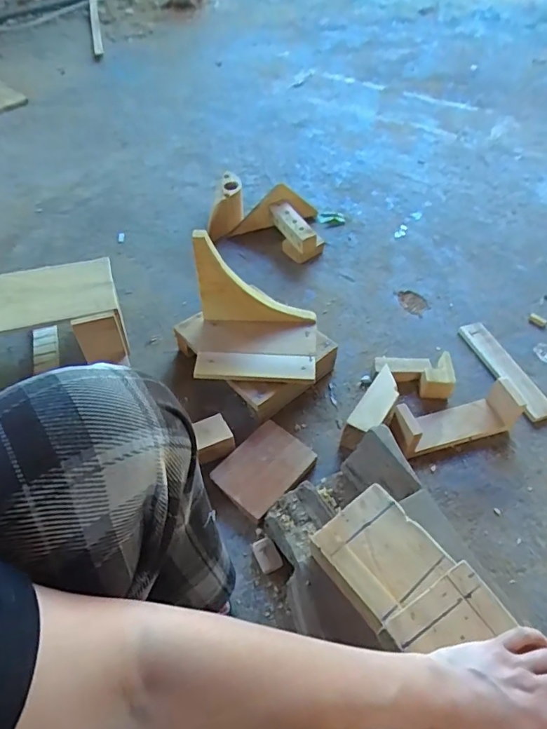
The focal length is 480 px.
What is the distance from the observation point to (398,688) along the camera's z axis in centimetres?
31.7

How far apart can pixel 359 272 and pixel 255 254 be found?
0.247 meters

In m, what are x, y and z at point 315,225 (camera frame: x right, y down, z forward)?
(0.108, -0.359, 1.238)

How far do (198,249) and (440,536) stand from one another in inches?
20.84

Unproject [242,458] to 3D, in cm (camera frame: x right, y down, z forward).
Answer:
(-4.9, 14.9, 76.7)

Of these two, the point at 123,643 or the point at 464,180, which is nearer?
the point at 123,643

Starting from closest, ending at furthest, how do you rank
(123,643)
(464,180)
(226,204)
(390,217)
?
(123,643)
(226,204)
(390,217)
(464,180)

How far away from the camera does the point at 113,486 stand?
0.243 m

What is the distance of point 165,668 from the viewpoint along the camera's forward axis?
0.232m

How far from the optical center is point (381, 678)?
12.38 inches

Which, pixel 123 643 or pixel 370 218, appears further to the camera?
pixel 370 218

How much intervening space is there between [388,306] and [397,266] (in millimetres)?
145

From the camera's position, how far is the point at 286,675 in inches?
10.66

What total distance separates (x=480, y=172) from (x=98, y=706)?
5.257ft

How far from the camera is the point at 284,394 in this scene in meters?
0.829

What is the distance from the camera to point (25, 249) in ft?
3.796

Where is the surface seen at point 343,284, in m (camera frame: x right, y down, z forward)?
(0.159, -0.181, 1.081)

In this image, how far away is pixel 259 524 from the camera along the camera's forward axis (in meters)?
0.705

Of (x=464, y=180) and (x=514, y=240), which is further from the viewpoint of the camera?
(x=464, y=180)

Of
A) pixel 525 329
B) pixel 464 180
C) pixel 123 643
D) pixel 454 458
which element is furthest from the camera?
pixel 464 180

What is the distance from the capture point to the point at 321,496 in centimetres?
68.0

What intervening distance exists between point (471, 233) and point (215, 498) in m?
0.951

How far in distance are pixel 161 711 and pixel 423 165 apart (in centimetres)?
152.8
